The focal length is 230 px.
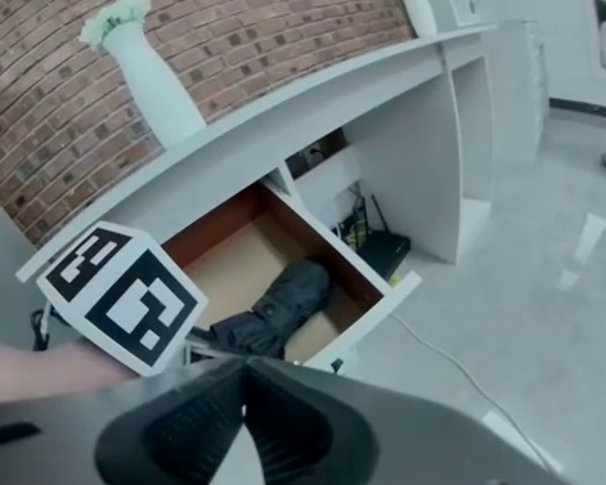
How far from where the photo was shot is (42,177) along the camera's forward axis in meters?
0.421

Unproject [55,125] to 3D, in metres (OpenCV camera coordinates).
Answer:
(-0.719, -0.369, 0.403)

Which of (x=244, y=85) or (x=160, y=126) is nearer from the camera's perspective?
(x=160, y=126)

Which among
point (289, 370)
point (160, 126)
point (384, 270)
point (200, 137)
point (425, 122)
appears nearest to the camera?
point (289, 370)

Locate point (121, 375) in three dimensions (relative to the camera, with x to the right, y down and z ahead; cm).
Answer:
(-10.2, 8.1, 9.8)

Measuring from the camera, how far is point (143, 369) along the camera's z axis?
10.0 centimetres

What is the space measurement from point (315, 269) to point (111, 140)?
0.732 meters

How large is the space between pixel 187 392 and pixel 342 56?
1245mm

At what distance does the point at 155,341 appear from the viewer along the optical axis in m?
0.108

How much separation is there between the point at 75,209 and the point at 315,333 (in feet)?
2.633

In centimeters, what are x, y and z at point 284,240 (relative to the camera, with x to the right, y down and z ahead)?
(-3.3, -0.4, 42.0)

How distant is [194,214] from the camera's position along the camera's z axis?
0.271 m

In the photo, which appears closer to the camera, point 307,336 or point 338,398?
point 338,398

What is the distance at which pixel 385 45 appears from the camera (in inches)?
40.18

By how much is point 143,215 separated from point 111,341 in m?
0.192

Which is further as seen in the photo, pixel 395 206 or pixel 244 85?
pixel 395 206

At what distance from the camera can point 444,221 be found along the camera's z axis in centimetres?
76.7

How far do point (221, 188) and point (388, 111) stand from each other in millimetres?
632

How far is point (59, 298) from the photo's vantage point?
0.074 metres

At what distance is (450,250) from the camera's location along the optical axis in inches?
32.27

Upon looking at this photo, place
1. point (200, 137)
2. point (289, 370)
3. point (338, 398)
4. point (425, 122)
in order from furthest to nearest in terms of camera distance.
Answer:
point (425, 122) > point (200, 137) > point (289, 370) > point (338, 398)

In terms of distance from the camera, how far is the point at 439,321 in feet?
2.316

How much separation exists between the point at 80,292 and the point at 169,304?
0.051m
